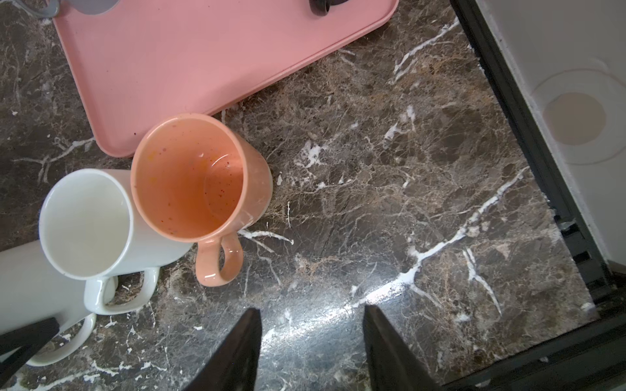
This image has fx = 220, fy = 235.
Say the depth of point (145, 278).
The camera depth at point (145, 278) is 9.5 inches.
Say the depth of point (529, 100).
The camera depth at point (529, 100) is 10.9 inches.
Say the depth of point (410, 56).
The camera depth at point (410, 56) is 9.7 inches.
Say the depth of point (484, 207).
The camera depth at point (484, 207) is 9.1 inches.
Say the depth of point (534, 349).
The camera depth at point (534, 349) is 8.7 inches.
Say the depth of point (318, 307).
The camera depth at point (318, 307) is 9.4 inches.
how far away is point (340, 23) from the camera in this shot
From the viewpoint of this photo, point (340, 23) is 9.9 inches away.
